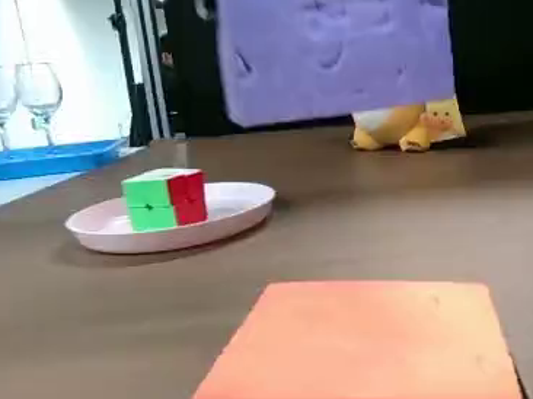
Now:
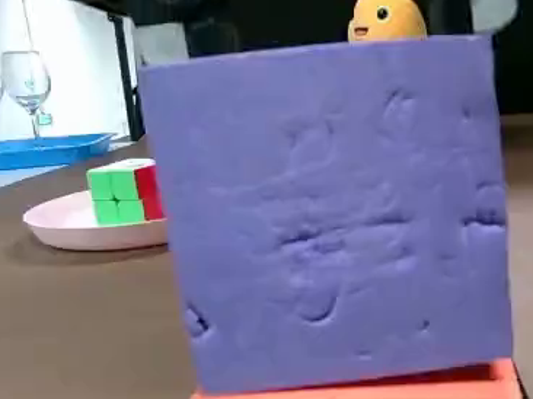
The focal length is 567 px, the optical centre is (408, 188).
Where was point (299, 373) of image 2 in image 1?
moved
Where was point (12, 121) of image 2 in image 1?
[26, 130]
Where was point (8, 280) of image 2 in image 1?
[62, 281]
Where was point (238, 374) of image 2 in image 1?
moved
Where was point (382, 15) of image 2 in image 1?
hidden
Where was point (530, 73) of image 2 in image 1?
[523, 72]
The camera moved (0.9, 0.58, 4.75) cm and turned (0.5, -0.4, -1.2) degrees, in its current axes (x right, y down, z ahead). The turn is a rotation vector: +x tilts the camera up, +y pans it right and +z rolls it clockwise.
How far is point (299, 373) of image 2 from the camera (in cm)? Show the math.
Match in image 1: it moved, so can't triangulate
Depth ~ 10.1 cm
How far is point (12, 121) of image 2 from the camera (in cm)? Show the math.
Match in image 1: (26, 130)
Lens distortion: too large to triangulate
Depth ~ 107.6 cm
